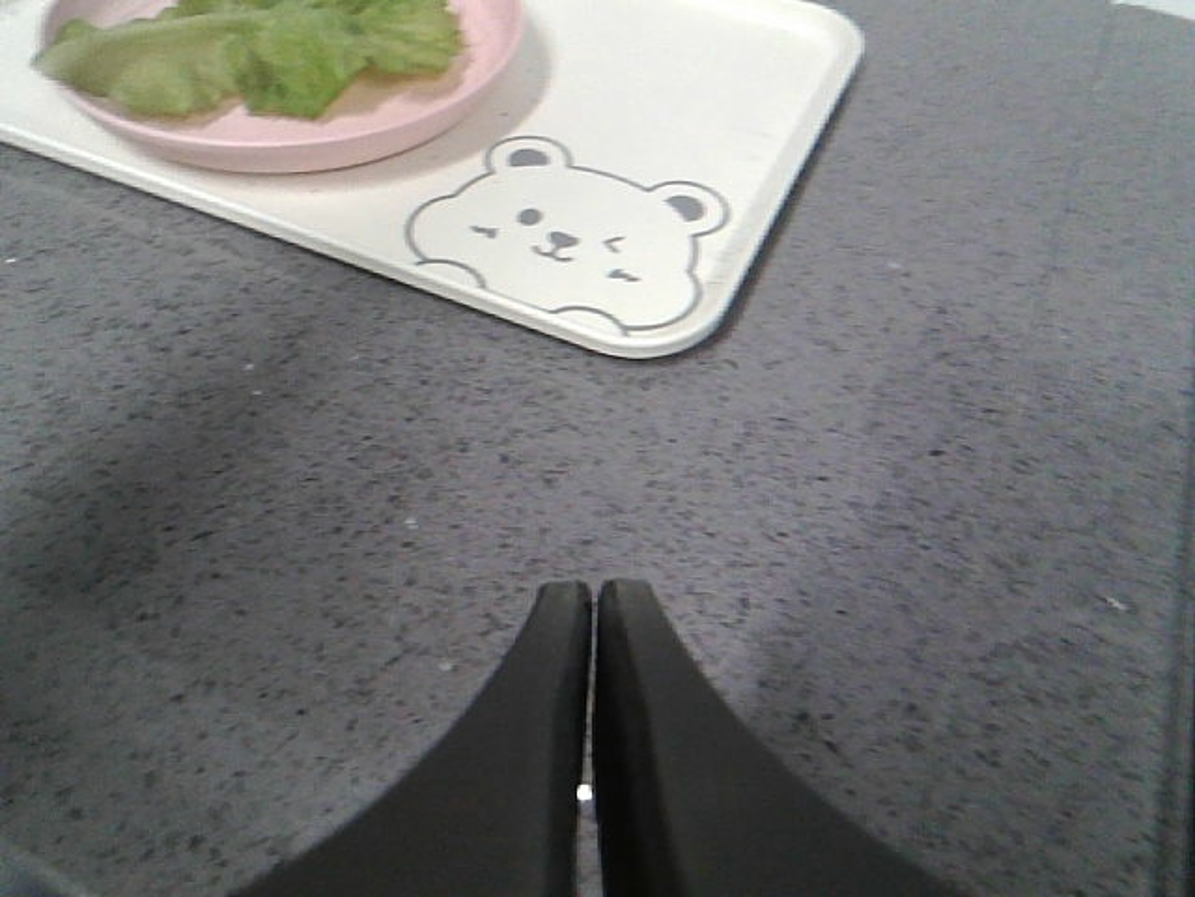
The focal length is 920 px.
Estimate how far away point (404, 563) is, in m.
0.25
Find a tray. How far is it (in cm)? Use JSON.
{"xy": [594, 210], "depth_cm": 36.1}
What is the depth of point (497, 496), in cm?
27.1
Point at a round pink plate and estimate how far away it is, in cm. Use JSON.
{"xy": [379, 120], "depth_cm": 38.7}
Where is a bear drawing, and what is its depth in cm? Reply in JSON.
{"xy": [546, 232], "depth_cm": 35.1}
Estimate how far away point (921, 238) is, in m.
0.36
